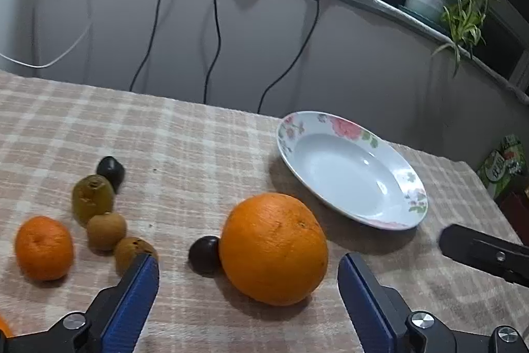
Input: Does the large round dimpled orange measure less than 3 inches from side to side?
Output: yes
Input: Please tell me the depth of the large round dimpled orange as seen from the camera. Use inches.
Output: 6.6
